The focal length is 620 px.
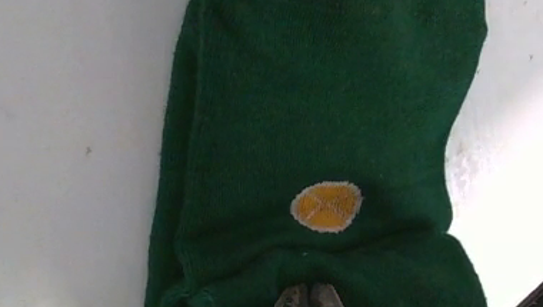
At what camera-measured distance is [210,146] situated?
133 millimetres

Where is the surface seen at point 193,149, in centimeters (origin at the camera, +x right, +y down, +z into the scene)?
(-1.6, -0.1, 13.2)

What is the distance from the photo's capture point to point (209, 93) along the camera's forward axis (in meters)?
0.130

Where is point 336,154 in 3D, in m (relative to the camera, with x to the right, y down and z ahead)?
(0.016, 0.001, 0.147)

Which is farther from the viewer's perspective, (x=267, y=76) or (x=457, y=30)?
(x=457, y=30)

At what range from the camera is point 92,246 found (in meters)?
0.129

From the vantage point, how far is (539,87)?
197 mm

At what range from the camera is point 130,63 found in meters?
0.123

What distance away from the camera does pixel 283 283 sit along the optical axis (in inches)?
5.59

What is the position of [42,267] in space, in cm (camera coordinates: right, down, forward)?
(-4.6, 2.3, 12.5)

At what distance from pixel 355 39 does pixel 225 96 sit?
3.2 cm

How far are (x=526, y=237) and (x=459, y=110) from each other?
0.079 metres

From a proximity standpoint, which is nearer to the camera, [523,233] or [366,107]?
[366,107]

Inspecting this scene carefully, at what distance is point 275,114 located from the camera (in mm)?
136

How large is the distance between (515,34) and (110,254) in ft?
0.427

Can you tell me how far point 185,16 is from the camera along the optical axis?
0.126m

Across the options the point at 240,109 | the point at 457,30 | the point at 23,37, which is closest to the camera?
the point at 23,37

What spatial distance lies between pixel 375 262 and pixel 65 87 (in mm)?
84

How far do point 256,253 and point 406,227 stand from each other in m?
0.045

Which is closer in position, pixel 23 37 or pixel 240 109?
pixel 23 37

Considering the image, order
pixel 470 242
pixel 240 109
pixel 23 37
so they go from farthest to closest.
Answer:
pixel 470 242 > pixel 240 109 > pixel 23 37

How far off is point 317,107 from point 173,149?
0.033 m

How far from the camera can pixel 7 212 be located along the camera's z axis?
0.388 ft
